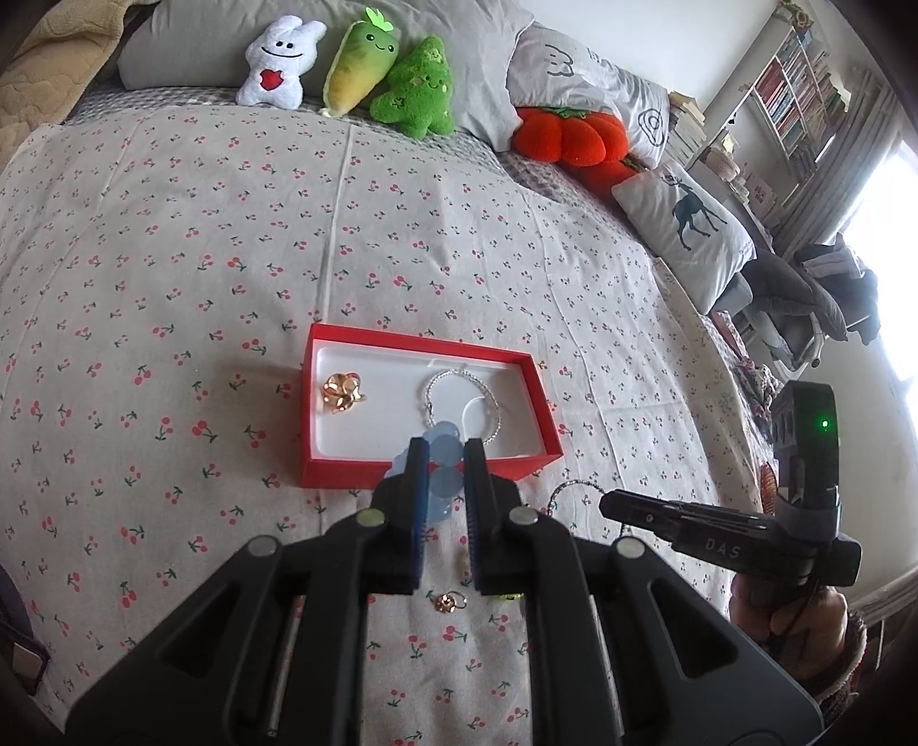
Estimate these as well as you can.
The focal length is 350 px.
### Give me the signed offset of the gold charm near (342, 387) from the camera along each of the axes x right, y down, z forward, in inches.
-2.5, 0.6, 8.4

